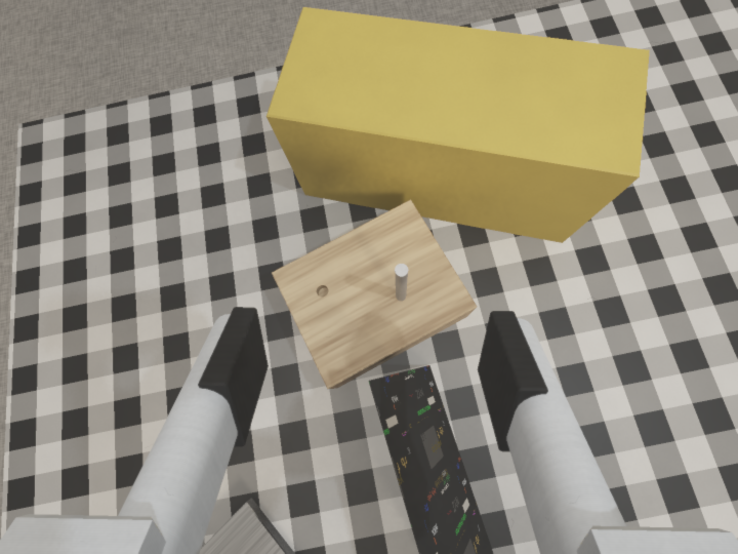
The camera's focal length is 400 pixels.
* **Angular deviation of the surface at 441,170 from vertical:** 0 deg
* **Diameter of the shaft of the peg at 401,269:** 0.005 m
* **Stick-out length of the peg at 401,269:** 0.049 m
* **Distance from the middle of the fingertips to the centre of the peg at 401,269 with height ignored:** 0.032 m
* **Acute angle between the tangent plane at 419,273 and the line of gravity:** 90 deg
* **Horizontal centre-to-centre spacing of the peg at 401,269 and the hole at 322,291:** 0.041 m
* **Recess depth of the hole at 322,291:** 0.006 m
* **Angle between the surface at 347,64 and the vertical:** 90 deg
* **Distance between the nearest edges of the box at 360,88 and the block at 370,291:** 0.005 m
